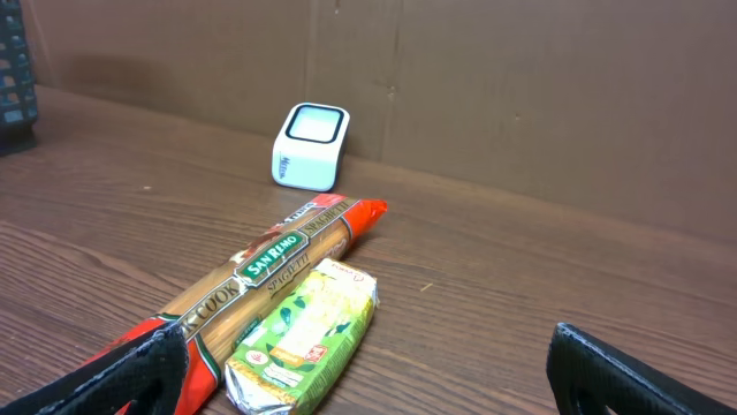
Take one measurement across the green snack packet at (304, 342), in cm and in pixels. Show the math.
Actual size ≈ 6.8 cm
Endpoints: (268, 314), (341, 371)
Size in the image = √((341 - 268)² + (371 - 314)²) = 93 px
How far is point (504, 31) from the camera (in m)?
0.51
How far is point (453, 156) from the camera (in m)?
0.60
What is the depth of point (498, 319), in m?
0.34
